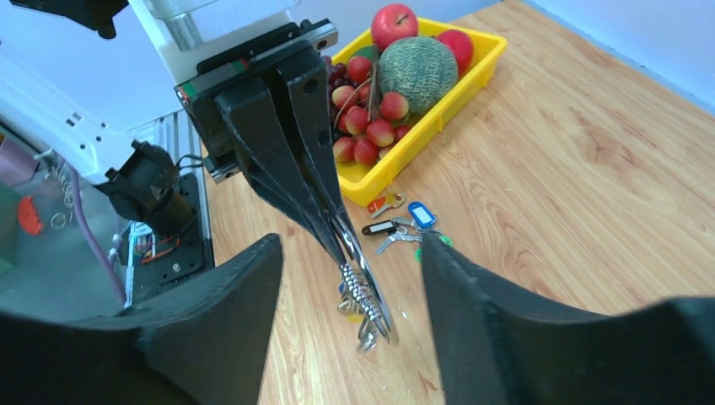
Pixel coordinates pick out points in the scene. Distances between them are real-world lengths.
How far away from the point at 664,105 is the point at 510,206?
0.924ft

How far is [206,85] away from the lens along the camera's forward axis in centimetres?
14.8

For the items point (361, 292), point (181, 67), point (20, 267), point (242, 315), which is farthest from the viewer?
point (20, 267)

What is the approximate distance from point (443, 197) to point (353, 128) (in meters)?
0.159

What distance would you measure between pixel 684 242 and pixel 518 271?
0.179 m

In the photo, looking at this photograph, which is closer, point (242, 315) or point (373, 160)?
point (242, 315)

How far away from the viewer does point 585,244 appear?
1.360ft

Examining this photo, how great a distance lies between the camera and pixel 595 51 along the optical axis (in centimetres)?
60.5

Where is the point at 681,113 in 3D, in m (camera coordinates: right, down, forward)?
(0.452, -0.120, 0.494)

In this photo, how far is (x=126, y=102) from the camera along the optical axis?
0.701 m

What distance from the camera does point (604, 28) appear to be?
618mm

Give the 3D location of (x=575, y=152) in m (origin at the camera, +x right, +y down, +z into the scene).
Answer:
(0.304, -0.066, 0.492)

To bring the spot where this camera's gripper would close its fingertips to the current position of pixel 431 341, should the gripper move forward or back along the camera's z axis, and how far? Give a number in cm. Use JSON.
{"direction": "forward", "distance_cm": 23.8}

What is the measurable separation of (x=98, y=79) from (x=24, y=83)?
0.339 meters

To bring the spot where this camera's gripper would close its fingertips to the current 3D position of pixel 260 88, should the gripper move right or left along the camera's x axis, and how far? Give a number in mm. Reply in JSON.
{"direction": "left", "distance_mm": 33}

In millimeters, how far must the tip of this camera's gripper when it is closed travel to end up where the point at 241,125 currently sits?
66

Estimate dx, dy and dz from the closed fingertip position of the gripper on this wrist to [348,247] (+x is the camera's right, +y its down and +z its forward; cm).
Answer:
(0.3, 1.0, 6.9)

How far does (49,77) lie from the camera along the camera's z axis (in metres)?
0.623

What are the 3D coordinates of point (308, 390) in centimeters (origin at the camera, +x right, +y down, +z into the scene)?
(-4.9, 20.2, 38.3)

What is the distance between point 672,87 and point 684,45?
0.191ft

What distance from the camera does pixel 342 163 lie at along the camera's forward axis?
22.10 inches

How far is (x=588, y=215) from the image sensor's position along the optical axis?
17.09 inches

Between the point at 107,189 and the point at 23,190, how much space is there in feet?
1.362

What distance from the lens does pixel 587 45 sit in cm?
61.7

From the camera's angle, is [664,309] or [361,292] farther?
[361,292]

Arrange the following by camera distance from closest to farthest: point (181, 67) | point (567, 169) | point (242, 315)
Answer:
point (242, 315) → point (181, 67) → point (567, 169)

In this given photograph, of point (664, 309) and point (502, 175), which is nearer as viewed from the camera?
point (664, 309)
